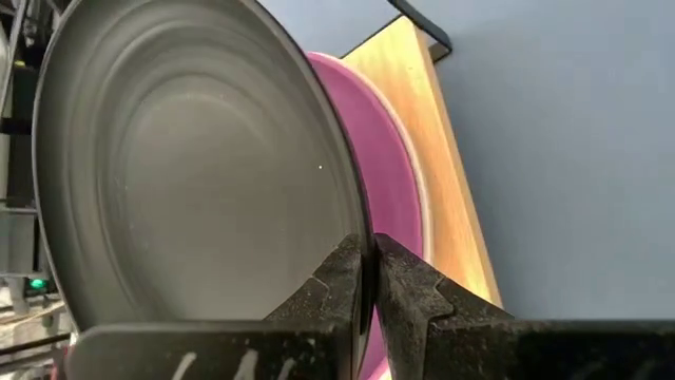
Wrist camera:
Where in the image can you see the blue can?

I can't find the blue can in this picture.

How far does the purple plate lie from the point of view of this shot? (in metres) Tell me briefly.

Looks like 0.151 meters.

